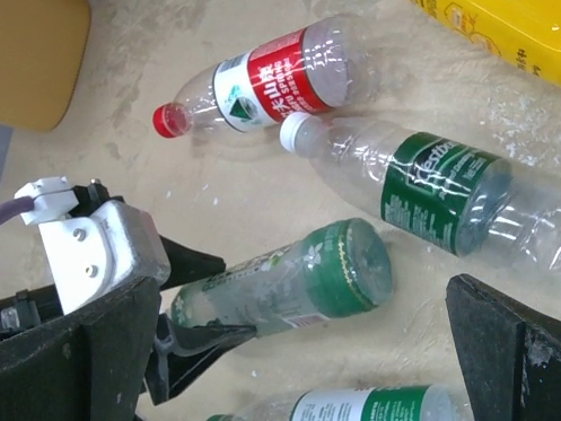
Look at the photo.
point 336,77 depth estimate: 36.3 cm.
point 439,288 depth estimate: 32.4 cm.
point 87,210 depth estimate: 22.5 cm.
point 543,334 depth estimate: 9.0 cm.
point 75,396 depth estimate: 9.7 cm.
